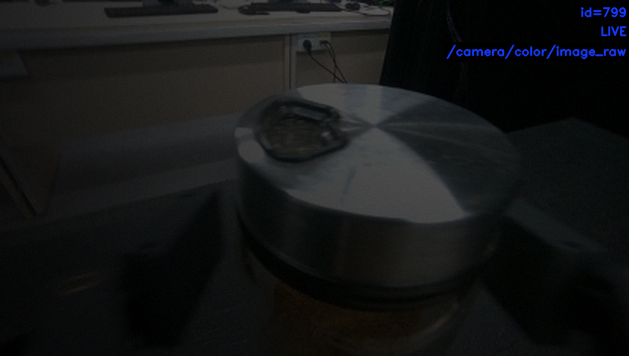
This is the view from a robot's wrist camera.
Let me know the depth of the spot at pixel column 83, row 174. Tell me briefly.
4.9 feet from the camera.

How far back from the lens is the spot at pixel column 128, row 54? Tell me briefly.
Approximately 4.0 feet.

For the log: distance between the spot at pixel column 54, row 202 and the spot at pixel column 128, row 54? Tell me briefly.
Around 2.3 feet, point to point.

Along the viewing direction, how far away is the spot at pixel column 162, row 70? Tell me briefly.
Around 4.3 feet.

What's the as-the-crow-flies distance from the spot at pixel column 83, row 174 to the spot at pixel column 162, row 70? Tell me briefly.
~2.1 feet

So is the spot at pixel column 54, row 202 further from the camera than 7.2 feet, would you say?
no

